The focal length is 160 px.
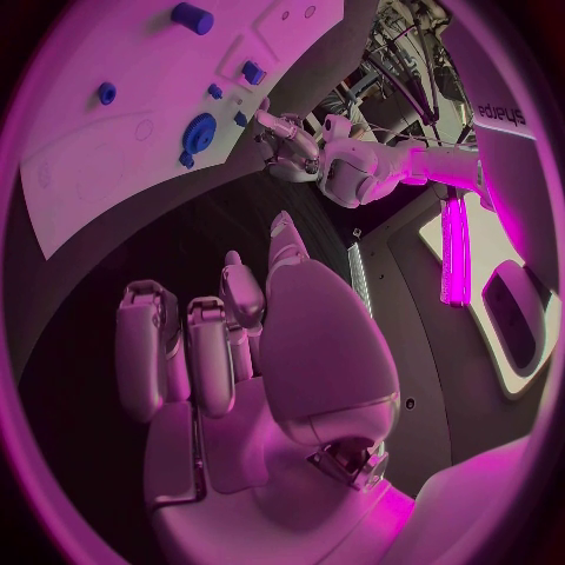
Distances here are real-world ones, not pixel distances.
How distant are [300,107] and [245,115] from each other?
329 mm

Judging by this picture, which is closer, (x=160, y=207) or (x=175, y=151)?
(x=175, y=151)

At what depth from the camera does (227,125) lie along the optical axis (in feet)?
0.796

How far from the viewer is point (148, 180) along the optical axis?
0.175 metres

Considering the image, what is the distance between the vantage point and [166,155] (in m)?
0.174

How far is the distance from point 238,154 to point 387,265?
7.188 ft

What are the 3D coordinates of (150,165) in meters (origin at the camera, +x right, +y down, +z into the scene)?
(-0.181, -0.133, 0.157)

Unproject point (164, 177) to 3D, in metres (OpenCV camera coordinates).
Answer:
(-0.191, -0.141, 0.203)

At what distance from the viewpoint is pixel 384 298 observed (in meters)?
1.658

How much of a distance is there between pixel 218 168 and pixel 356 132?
1.762m

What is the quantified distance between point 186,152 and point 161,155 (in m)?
0.047

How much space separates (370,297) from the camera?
1827mm

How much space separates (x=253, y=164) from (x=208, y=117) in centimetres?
44.7

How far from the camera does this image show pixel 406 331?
4.118ft

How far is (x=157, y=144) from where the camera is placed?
0.141 meters

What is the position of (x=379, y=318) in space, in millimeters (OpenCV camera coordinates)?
(1147, 326, 1564)

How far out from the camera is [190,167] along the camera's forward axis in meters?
0.220

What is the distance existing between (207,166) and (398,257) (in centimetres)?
234.3

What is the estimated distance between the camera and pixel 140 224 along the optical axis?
9.07 inches
